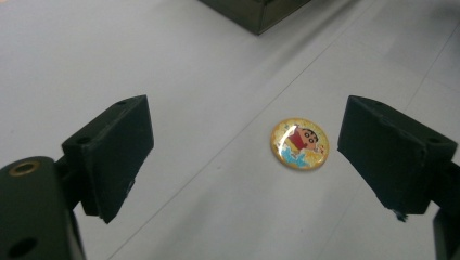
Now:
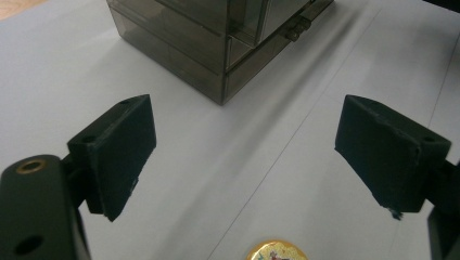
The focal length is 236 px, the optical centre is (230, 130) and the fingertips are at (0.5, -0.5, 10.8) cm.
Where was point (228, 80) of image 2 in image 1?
[266, 9]
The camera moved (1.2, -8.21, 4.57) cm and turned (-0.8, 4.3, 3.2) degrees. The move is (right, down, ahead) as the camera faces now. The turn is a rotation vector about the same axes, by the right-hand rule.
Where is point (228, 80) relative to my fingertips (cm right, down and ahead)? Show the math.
In image 1: (266, 9)
Lens distortion: small
Without the rotation = (266, 9) rotated by (0.8, -4.3, -3.2) degrees = (241, 4)
Parallax in y = 4 - 80 = -76 px
Pixels from centre = 4 - 130 = -126 px
Depth = (focal length * move down - pixels from centre * move ahead) / parallax = (236 * (-8.21) - (-126) * 4.57) / (-76) = (-1937.56 - (-575.82)) / (-76) = -1361.74 / (-76) = 17.9 cm
Right of the camera = (x - centre x) * depth / focal length = (228 - 230) * 17.9 / 236 = -0.2 cm
Down from the camera = (y - centre y) * depth / focal length = (80 - 130) * 17.9 / 236 = -3.8 cm
Offset = (right, down, depth) - fingertips = (-0.2, -3.8, 17.9) - (0.5, -0.5, 10.8) = (-0.7, -3.3, 7.1) cm
Between the fingers? no
